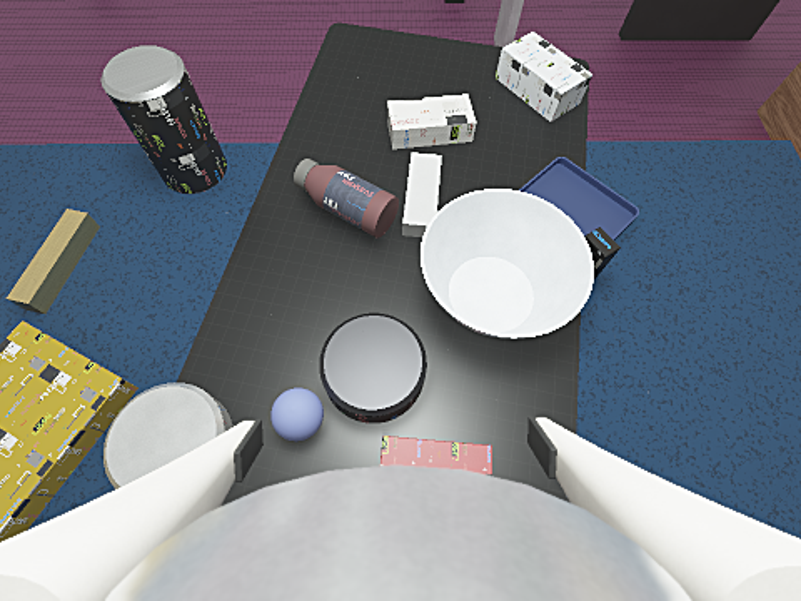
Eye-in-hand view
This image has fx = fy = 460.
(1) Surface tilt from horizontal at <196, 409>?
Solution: 0 deg
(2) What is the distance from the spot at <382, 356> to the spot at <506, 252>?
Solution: 16.3 centimeters
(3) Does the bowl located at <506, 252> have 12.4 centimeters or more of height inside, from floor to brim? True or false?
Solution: False
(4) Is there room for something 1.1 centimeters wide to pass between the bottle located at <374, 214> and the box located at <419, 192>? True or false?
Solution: False
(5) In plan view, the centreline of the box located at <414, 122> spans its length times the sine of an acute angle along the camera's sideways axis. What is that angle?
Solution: 79 deg
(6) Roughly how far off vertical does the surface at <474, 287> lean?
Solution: 90 deg
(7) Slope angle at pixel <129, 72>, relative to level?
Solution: 0 deg
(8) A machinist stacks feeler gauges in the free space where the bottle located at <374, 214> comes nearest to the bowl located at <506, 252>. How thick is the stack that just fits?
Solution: 5.5 centimeters
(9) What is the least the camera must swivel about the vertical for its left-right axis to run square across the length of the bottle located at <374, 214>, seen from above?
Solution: 60 deg
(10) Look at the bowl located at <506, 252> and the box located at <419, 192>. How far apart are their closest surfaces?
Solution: 2.6 centimeters
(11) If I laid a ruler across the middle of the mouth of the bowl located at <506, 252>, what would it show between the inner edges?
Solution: 13.3 centimeters
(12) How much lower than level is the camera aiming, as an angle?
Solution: 64 deg
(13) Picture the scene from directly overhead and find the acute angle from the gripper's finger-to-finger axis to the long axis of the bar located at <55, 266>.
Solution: 76 deg
